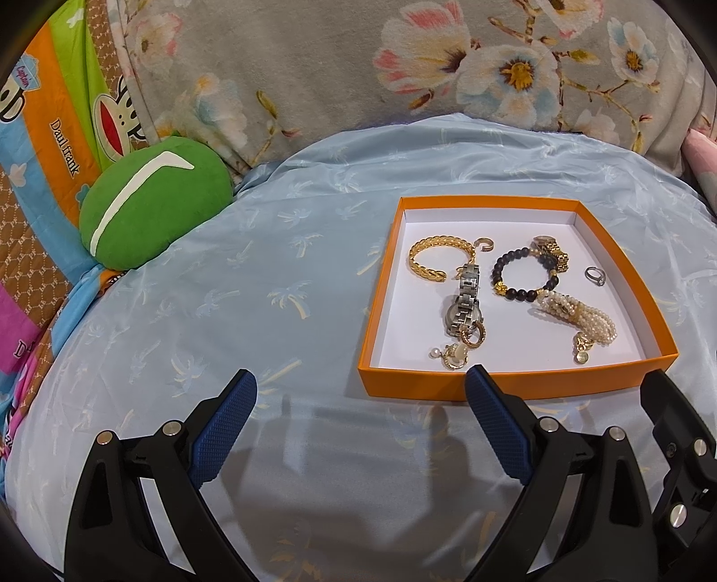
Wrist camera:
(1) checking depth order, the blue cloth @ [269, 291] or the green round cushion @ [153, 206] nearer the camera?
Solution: The blue cloth.
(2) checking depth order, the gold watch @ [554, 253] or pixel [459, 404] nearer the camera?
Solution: Pixel [459, 404].
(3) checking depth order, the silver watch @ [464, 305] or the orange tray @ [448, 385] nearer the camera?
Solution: The orange tray.
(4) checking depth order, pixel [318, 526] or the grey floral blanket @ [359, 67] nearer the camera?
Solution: Pixel [318, 526].
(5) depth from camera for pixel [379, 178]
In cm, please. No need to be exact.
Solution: About 40 centimetres.
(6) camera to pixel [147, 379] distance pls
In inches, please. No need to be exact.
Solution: About 7 inches.
